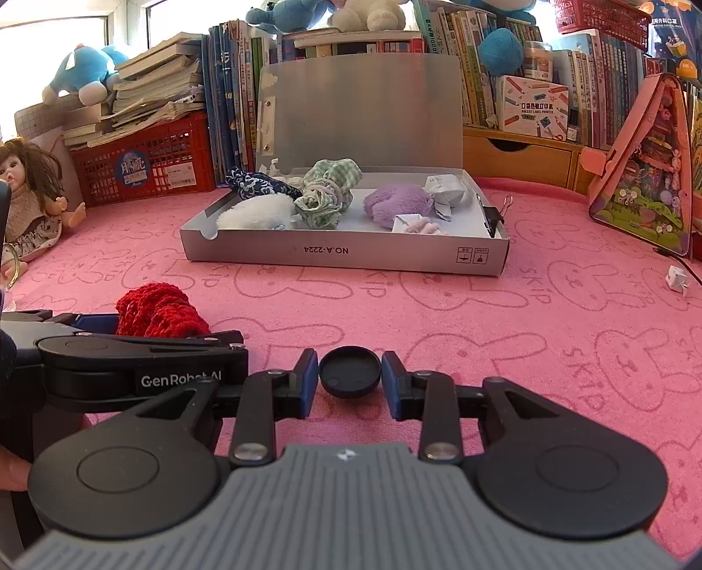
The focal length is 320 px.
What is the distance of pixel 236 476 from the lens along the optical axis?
0.158 ft

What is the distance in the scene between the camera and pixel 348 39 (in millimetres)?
411

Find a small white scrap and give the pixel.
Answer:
[678,279]

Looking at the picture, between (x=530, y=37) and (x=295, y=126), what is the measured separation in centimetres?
44.1

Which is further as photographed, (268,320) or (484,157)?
(484,157)

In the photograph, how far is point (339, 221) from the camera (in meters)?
0.358

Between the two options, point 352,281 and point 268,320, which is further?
point 352,281

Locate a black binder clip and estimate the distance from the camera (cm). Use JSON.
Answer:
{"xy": [494, 215], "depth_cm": 27.8}

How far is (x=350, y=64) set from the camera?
1.380 ft

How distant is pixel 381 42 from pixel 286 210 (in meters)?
0.340

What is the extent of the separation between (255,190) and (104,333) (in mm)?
217

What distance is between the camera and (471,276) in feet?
0.858

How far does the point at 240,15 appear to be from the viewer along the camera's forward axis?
0.544 m

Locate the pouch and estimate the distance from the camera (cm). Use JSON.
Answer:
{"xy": [160, 311], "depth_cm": 16.3}

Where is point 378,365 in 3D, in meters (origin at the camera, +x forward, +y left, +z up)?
(0.154, -0.015, -0.042)

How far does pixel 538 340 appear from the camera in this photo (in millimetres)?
193

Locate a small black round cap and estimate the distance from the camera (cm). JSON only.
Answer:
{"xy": [350, 372], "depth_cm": 15.6}

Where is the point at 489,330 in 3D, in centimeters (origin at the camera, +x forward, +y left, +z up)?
(20.5, -9.6, -3.5)

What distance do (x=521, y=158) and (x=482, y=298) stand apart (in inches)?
13.28

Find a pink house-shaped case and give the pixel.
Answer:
(641, 176)

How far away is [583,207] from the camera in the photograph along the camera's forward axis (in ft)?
1.336

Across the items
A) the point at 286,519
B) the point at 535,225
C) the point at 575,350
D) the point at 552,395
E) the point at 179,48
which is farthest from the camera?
the point at 179,48

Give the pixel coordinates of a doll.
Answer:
(31, 206)
